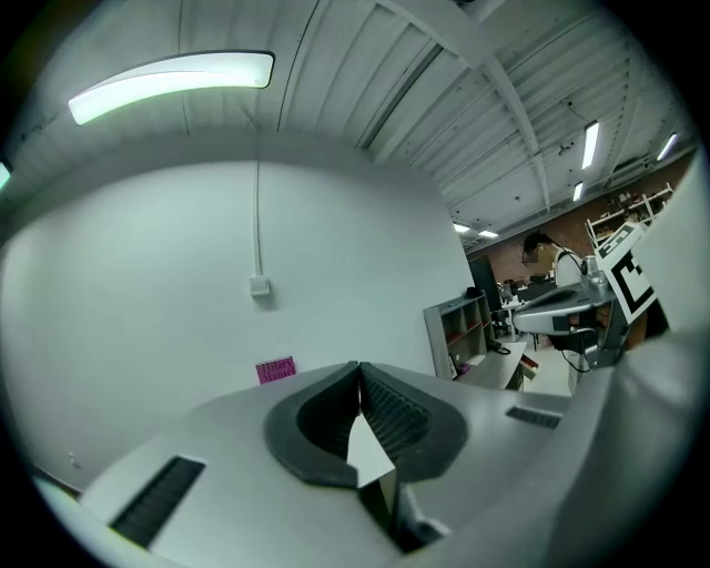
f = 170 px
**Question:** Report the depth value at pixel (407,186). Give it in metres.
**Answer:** around 1.477 metres

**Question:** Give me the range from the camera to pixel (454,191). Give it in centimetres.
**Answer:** around 227.0 centimetres

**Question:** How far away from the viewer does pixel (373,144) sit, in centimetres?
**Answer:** around 128.1 centimetres

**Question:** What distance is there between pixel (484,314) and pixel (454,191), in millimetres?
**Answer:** around 2009 millimetres

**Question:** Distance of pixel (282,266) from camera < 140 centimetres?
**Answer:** yes

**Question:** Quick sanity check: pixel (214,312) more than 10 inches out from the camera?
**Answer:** yes

